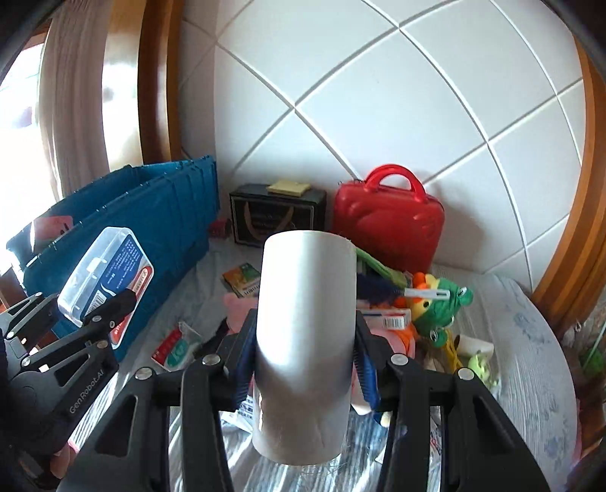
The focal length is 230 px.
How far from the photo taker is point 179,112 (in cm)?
68.5

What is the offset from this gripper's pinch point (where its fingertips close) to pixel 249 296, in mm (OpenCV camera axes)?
(-128, 59, 412)

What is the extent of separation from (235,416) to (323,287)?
343 millimetres

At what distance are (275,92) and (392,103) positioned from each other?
13.83 inches

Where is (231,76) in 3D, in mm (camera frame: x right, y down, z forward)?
(-236, -598, 578)

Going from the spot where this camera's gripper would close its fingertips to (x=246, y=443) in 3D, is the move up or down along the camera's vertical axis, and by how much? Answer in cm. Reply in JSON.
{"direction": "down", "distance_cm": 26.3}

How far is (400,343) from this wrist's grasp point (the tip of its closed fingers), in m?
0.29

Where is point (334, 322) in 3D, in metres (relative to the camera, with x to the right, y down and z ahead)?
(0.013, 0.027, 0.091)

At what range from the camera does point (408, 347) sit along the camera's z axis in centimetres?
36.3

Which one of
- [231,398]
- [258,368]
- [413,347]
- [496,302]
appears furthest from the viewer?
[496,302]

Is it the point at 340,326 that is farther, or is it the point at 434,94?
the point at 434,94

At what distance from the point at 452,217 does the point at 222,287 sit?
72.3cm

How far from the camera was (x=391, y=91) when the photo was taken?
49.8cm

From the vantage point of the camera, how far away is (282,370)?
8.5cm

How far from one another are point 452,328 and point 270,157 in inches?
28.86

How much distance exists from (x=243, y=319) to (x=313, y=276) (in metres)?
0.34

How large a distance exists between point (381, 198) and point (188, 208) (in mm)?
471

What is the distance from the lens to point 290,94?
57.9 cm

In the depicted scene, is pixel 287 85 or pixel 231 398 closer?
pixel 231 398

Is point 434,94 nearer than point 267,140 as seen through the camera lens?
Yes

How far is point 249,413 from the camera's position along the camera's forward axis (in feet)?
1.00

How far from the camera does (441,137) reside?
0.52m

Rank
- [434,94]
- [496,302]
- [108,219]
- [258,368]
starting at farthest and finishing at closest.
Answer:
1. [496,302]
2. [434,94]
3. [108,219]
4. [258,368]

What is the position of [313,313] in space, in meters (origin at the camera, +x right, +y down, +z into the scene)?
(0.004, 0.022, 0.089)

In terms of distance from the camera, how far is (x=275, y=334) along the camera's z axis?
91mm

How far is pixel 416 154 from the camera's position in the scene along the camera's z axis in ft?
1.89

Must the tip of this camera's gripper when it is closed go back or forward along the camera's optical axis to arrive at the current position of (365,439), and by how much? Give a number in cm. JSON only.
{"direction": "forward", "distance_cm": 15.6}
